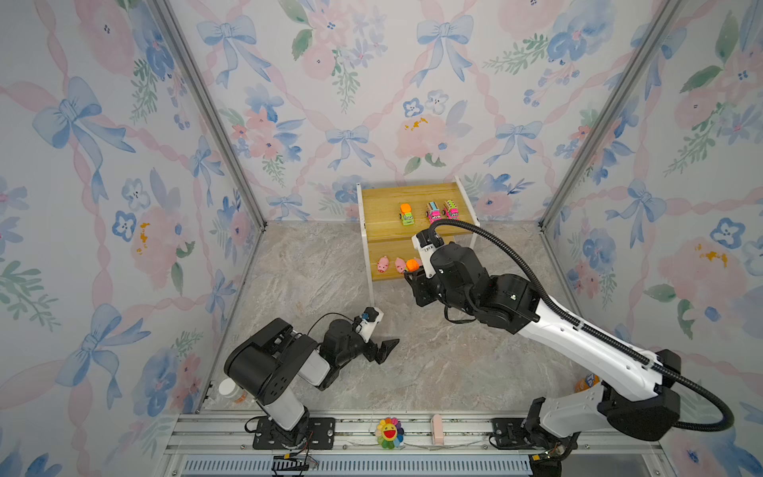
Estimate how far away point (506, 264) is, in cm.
109.8
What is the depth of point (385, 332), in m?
0.933
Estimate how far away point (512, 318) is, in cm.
44.4
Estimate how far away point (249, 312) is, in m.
0.980
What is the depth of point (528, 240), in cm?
116.5
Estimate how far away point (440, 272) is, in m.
0.478
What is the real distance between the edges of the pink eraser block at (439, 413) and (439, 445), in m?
0.067
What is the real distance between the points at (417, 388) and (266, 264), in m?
0.684
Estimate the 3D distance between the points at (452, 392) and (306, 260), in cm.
66.7
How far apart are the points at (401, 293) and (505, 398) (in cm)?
43.2
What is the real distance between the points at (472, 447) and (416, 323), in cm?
35.5
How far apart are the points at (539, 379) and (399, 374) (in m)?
0.401
